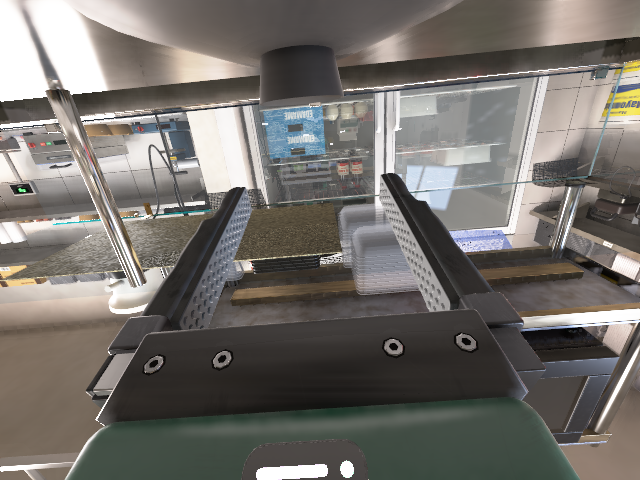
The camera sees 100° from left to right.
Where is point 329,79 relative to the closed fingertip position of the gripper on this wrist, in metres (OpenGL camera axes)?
(0.008, 0.045, 0.043)

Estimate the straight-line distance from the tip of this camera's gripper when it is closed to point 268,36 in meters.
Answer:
0.081

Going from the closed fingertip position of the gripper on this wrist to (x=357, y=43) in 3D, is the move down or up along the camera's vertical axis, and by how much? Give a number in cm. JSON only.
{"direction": "up", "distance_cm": 6.0}

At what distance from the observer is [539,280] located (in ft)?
2.317

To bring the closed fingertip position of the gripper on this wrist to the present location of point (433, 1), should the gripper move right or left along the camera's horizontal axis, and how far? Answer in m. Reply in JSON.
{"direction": "right", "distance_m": 0.051}

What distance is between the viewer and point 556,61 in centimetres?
57.7

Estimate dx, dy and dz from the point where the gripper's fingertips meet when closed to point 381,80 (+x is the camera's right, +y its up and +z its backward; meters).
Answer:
(0.140, 0.323, -0.422)

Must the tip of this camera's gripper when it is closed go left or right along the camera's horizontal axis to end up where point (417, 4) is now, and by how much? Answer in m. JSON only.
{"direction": "right", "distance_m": 0.043}

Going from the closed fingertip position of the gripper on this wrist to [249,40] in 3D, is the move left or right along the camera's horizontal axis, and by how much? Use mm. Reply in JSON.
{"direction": "left", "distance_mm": 24}

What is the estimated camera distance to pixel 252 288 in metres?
0.762

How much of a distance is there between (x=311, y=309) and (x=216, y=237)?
597 millimetres

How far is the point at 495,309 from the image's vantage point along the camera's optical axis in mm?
72

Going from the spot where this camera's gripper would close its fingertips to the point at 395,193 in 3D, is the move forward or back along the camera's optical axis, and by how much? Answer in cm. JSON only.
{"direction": "back", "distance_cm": 2.9}

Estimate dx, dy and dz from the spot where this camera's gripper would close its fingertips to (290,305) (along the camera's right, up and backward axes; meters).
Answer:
(-0.075, -0.204, -0.544)

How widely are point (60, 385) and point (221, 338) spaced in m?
3.166

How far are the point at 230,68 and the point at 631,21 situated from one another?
38.8cm

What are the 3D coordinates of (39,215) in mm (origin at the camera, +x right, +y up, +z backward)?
(-2178, 190, -2067)

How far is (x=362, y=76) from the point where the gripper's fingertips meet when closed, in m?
0.542

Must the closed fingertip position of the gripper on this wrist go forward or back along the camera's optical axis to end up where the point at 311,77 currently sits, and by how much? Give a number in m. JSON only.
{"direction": "back", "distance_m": 0.048}

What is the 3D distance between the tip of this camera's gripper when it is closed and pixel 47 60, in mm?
231
